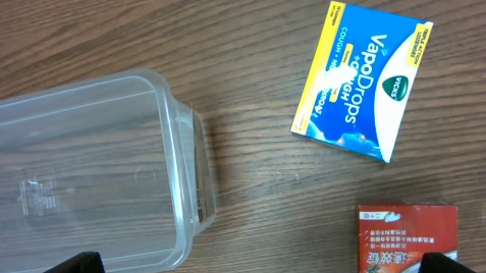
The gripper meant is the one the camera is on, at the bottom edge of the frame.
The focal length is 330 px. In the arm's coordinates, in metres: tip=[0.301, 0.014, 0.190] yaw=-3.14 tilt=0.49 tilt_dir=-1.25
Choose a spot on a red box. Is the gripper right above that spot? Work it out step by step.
Red box: at (405, 229)
Spot straight below the gripper: (294, 197)
Error right in the picture ≈ 0.086 m
Error up in the picture ≈ -0.019 m
Picture right, in the arm's axes = (cos(yaw), sin(yaw)) = (cos(-3.14), sin(-3.14)) = (-1.000, -0.002)
Picture up, in the arm's axes = (-sin(yaw), cos(yaw)) = (0.002, -1.000)
Move = error right * picture right + error up * picture up = 0.086 * (-1.000, -0.002) + (-0.019) * (0.002, -1.000) = (-0.086, 0.019) m
New position = tip + move = (0.301, 0.014) + (-0.086, 0.019) = (0.215, 0.033) m
Length of the move = sqrt((-0.086)^2 + 0.019^2) = 0.088 m
Lined up (within 0.02 m)? 0.088 >= 0.02, so no
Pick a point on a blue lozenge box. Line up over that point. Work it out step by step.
Blue lozenge box: at (373, 40)
Spot straight below the gripper: (294, 197)
Error right in the picture ≈ 0.063 m
Error up in the picture ≈ 0.128 m
Picture right, in the arm's axes = (cos(yaw), sin(yaw)) = (cos(-3.14), sin(-3.14)) = (-1.000, -0.002)
Picture up, in the arm's axes = (-sin(yaw), cos(yaw)) = (0.002, -1.000)
Move = error right * picture right + error up * picture up = 0.063 * (-1.000, -0.002) + 0.128 * (0.002, -1.000) = (-0.063, -0.128) m
New position = tip + move = (0.301, 0.014) + (-0.063, -0.128) = (0.238, -0.114) m
Length of the move = sqrt((-0.063)^2 + (-0.128)^2) = 0.143 m
Lined up to begin with (within 0.02 m)? 0.143 >= 0.02, so no
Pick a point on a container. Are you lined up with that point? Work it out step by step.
Container: at (86, 150)
Spot straight below the gripper: (294, 197)
Error right in the picture ≈ -0.211 m
Error up in the picture ≈ 0.040 m
Picture right, in the arm's axes = (cos(yaw), sin(yaw)) = (cos(-3.14), sin(-3.14)) = (-1.000, -0.002)
Picture up, in the arm's axes = (-sin(yaw), cos(yaw)) = (0.002, -1.000)
Move = error right * picture right + error up * picture up = -0.211 * (-1.000, -0.002) + 0.040 * (0.002, -1.000) = (0.211, -0.040) m
New position = tip + move = (0.301, 0.014) + (0.211, -0.040) = (0.512, -0.026) m
Length of the move = sqrt(0.211^2 + (-0.040)^2) = 0.215 m
Lined up (within 0.02 m)? 0.215 >= 0.02, so no
